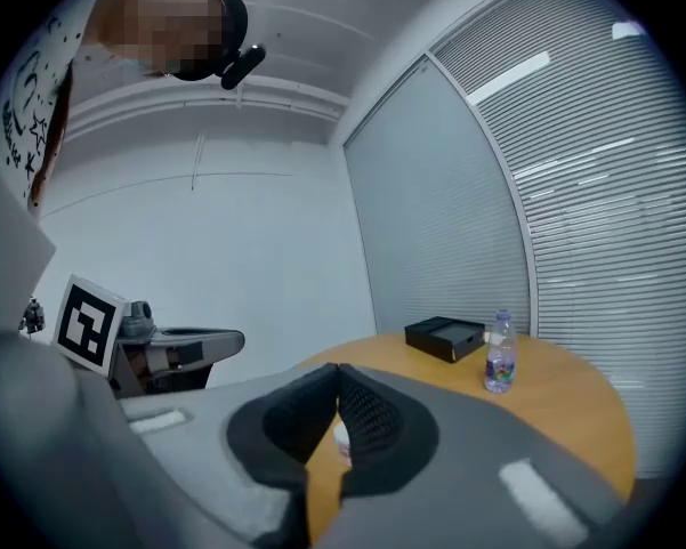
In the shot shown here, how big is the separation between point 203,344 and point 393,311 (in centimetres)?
123.2

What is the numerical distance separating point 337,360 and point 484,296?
74.7 cm

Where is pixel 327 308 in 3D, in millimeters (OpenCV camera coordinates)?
(-139, 300, 1474)

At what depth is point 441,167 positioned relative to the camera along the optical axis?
772 mm

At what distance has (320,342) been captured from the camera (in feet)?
4.617

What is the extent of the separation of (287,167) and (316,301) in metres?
1.328

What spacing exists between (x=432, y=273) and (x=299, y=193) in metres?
1.320

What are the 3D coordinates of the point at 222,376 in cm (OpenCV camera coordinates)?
(-93.7, 78.2, 103.7)

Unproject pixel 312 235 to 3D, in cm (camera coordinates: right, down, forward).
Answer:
(-27.5, -34.9, 150.3)

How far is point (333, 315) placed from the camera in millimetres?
1493

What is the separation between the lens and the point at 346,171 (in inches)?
58.42

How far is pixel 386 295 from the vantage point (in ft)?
4.225

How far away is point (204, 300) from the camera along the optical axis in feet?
3.505

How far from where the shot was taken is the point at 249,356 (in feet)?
3.783

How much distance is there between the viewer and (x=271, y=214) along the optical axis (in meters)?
1.369

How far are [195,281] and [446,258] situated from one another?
168.5 centimetres

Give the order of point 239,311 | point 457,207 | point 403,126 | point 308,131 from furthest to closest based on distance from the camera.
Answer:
1. point 308,131
2. point 239,311
3. point 403,126
4. point 457,207

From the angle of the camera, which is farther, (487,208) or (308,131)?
(308,131)

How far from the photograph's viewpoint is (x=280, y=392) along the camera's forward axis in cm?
6.5

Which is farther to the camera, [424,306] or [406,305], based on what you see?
[406,305]

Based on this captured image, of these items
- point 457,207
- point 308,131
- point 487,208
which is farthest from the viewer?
point 308,131

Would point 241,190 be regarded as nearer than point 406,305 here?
No

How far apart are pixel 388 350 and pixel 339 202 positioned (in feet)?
4.723
